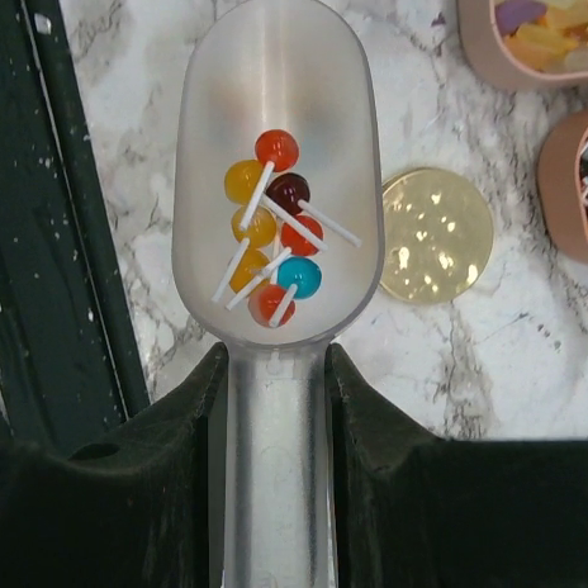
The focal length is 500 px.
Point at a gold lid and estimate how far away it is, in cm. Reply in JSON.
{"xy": [437, 217], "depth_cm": 30.3}
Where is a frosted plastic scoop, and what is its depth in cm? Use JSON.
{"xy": [280, 65], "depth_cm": 13.6}
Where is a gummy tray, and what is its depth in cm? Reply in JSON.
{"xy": [494, 65], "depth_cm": 27.4}
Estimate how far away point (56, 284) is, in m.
0.282
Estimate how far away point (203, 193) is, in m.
0.131
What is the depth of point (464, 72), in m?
0.300
